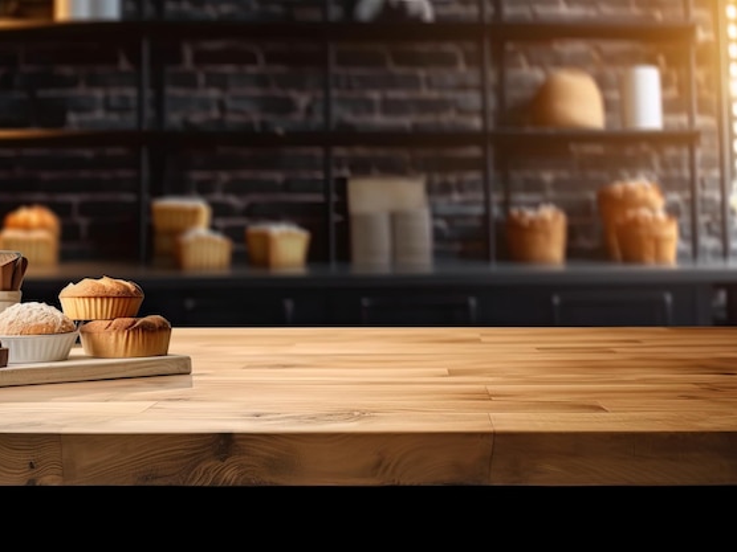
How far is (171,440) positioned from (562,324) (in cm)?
244

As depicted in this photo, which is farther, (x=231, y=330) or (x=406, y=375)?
(x=231, y=330)

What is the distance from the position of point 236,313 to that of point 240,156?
98 centimetres

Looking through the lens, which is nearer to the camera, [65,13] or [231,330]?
[231,330]

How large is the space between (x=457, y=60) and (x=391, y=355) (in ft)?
9.25

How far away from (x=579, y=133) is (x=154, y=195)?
1.66m

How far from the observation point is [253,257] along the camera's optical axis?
3.42 meters

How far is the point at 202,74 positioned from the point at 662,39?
1.84 meters

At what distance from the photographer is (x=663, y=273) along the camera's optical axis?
9.99 feet

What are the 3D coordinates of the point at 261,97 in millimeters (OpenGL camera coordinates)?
(-434, 728, -3803)

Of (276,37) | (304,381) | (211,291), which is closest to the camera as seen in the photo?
(304,381)

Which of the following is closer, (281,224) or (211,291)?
(211,291)

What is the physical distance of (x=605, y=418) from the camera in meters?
0.75

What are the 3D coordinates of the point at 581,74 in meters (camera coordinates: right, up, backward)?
(0.81, 0.76, -3.57)

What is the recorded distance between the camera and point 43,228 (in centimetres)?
339

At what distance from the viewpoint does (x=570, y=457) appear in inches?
27.5

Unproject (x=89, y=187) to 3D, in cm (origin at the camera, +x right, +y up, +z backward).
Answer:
(-112, 36, -372)

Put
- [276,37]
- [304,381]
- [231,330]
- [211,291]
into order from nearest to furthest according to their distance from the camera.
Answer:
[304,381] < [231,330] < [211,291] < [276,37]

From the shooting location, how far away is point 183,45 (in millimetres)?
3759

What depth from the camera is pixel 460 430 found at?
27.5 inches

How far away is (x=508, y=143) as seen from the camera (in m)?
3.63

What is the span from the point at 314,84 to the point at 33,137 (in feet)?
3.67

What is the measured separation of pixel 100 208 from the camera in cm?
373
